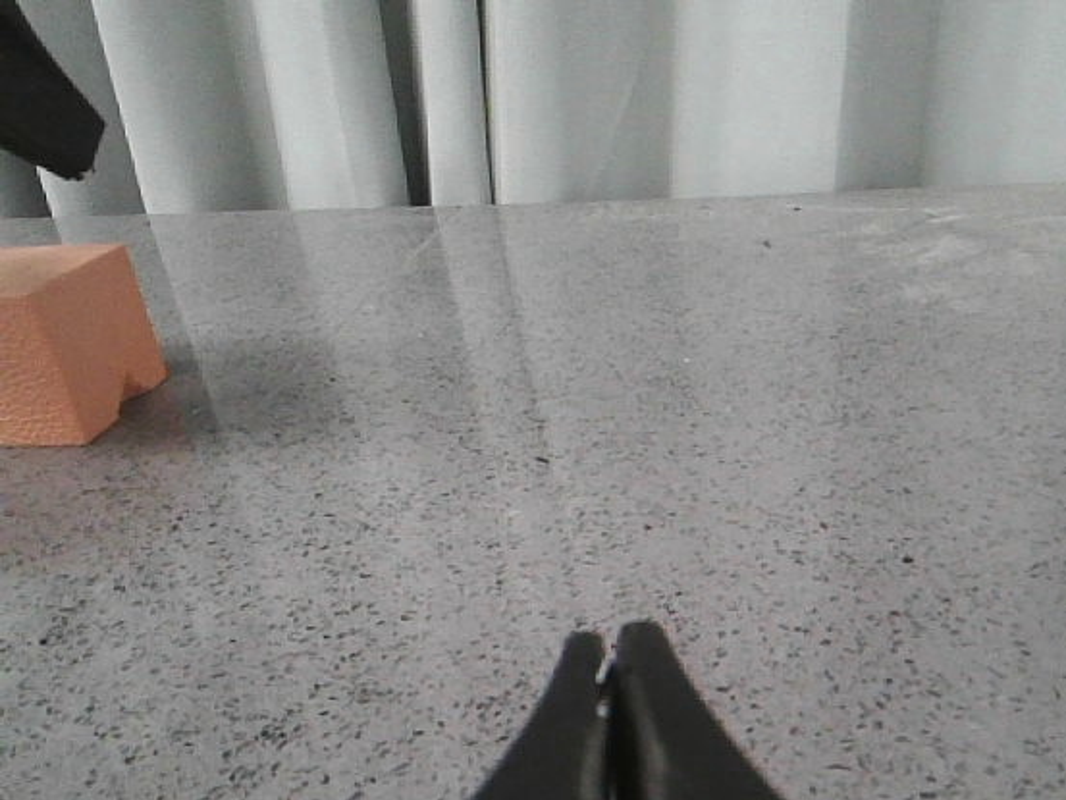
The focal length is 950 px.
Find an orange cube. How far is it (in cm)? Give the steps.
Pixel: (79, 347)
Opposite edges: (83, 245), (83, 442)
Size in pixels = 442 - 245 = 197 px
Physical size ≈ 7.8 cm
Depth = focal length × physical size / size in pixels = 950 × 7.8 / 197 = 37.6 cm
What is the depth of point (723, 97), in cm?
61.6
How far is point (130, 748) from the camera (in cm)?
21.9
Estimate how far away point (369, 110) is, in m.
0.63
